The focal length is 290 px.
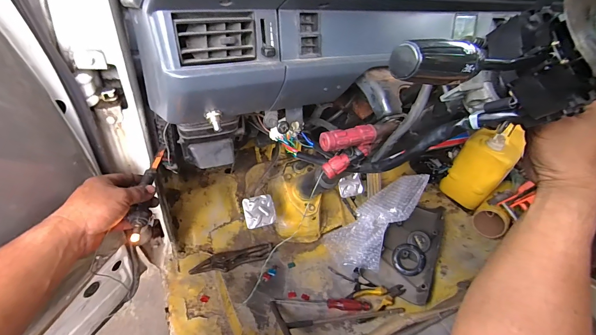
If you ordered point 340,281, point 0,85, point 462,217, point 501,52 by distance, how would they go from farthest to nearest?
point 462,217, point 340,281, point 0,85, point 501,52

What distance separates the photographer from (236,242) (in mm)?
813

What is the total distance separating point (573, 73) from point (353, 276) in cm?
67.9

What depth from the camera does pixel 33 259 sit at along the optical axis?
303 mm

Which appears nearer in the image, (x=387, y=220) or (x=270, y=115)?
(x=270, y=115)

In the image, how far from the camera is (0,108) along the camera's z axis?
33.3cm

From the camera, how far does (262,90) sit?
343 millimetres

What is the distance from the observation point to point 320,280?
0.77 m

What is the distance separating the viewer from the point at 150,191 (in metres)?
0.46

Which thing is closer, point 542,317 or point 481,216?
point 542,317

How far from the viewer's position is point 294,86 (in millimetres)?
358

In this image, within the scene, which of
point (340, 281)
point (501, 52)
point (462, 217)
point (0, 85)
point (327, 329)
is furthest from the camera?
point (462, 217)

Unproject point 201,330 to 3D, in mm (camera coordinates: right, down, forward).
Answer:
(-226, 384, 692)

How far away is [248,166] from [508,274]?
2.325ft

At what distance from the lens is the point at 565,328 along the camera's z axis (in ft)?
0.84

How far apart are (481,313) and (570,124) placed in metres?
0.22

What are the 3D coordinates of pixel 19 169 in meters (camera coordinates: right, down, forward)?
(-0.360, 0.003, 0.381)

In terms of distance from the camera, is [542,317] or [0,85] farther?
[0,85]

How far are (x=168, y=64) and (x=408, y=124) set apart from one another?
10.50 inches

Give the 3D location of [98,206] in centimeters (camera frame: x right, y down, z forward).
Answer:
(-25.0, 4.9, 36.9)

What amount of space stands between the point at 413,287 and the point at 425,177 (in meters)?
0.29

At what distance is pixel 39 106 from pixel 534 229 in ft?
1.95

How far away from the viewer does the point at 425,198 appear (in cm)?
98.5
